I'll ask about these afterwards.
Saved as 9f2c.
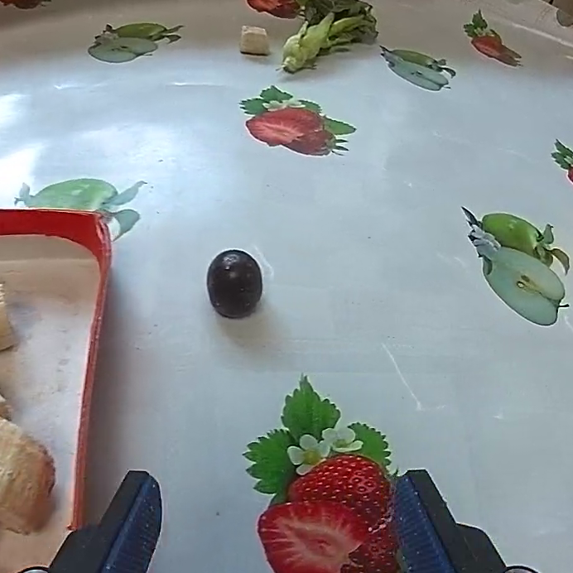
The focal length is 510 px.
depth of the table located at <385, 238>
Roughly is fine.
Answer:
27 centimetres, roughly.
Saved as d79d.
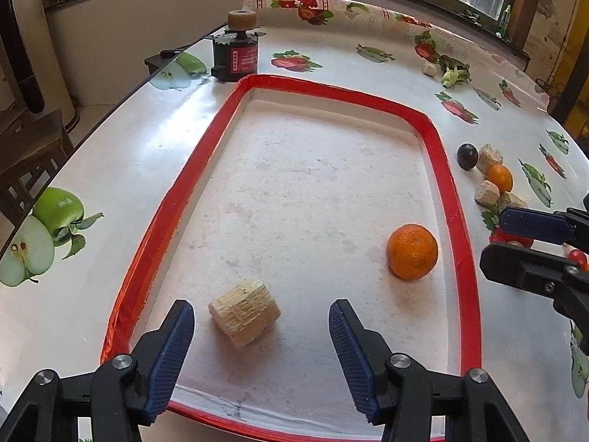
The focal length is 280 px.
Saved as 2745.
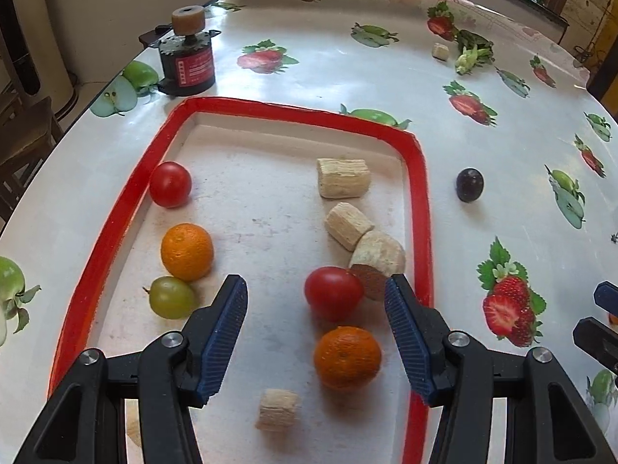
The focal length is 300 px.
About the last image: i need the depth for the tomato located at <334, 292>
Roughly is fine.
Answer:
About 16 centimetres from the camera.
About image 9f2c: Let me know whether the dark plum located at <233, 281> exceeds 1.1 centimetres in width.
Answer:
Yes
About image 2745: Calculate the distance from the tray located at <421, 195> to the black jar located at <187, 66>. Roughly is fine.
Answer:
It's about 25 centimetres.
